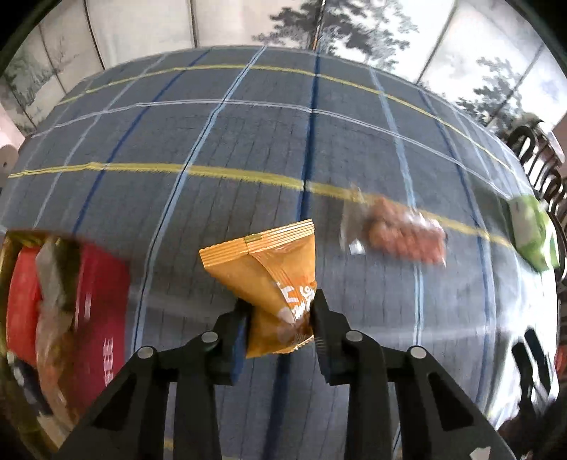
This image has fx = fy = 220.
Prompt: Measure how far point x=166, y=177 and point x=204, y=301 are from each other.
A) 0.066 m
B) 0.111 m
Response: B) 0.111 m

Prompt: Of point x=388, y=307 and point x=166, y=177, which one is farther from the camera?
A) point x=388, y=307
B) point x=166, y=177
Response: B) point x=166, y=177

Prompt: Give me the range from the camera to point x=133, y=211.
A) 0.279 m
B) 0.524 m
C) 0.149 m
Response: C) 0.149 m

